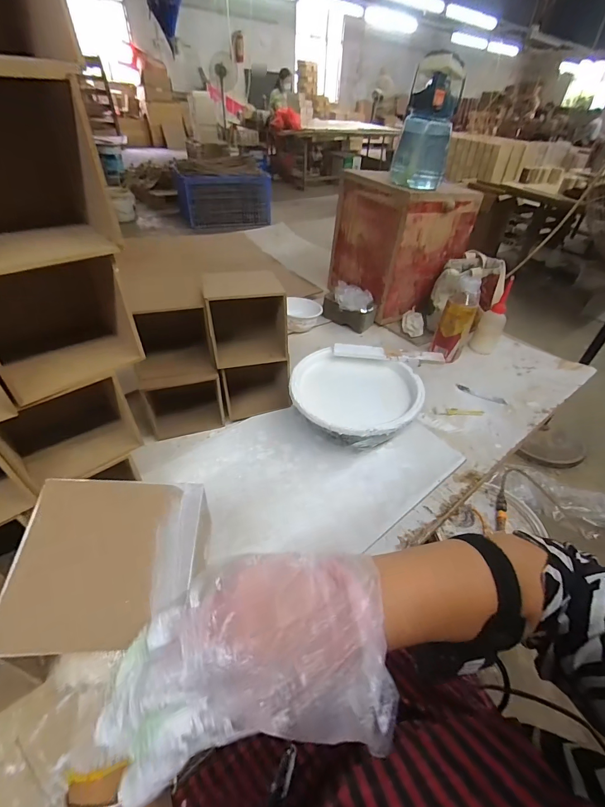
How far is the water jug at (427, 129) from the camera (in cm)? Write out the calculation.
Edges: (447, 51), (413, 189)
Real size ≈ 28.3 cm
Size in the image = √((447 − 413)² + (189 − 51)²) = 142 px
Focal length ≈ 360 px
Depth = focal length × real size ÷ size in the image = 360 × 28.3 ÷ 142 = 71.7 cm
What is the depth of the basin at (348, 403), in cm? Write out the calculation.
Edges: (290, 397), (425, 397)
Real size ≈ 23.2 cm
Size in the image = 425 − 290 = 135 px
Depth = focal length × real size ÷ size in the image = 360 × 23.2 ÷ 135 = 61.9 cm
